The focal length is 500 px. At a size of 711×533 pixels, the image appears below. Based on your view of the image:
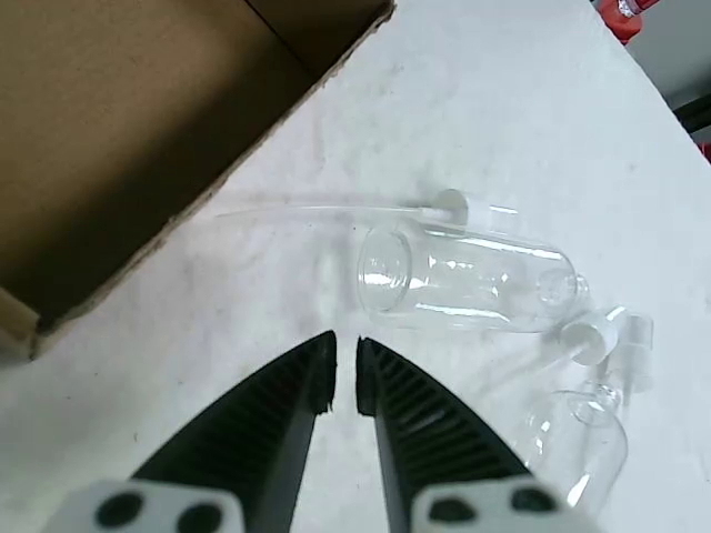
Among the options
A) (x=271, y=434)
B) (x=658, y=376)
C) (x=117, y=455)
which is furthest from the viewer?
(x=658, y=376)

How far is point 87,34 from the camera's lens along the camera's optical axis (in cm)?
16.2

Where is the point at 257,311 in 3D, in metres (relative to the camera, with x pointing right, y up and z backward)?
(-0.038, -0.016, -0.175)

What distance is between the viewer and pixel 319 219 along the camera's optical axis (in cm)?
19.9

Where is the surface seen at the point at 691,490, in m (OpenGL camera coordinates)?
(0.195, -0.133, -0.298)

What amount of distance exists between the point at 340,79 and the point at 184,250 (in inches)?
4.25

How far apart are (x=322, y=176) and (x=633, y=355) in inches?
7.85

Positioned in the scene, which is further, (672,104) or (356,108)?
(672,104)

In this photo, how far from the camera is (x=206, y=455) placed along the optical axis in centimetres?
8.9

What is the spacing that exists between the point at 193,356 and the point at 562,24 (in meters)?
0.332

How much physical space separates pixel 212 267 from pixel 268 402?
0.249 ft

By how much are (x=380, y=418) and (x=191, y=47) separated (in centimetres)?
14.9

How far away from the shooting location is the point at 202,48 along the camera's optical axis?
0.184 meters

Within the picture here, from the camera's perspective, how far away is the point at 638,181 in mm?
354

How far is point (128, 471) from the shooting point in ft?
0.467

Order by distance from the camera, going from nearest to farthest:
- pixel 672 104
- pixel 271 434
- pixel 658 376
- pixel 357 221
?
1. pixel 271 434
2. pixel 357 221
3. pixel 658 376
4. pixel 672 104

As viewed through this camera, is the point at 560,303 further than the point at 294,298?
Yes

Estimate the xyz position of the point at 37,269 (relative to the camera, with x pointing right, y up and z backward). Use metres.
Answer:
(-0.091, -0.001, -0.140)

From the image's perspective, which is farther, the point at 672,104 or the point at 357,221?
the point at 672,104

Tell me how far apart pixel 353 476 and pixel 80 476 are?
0.286ft

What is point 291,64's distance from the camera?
20.5 centimetres

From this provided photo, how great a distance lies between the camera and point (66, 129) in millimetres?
152

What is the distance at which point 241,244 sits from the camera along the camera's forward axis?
0.178 m
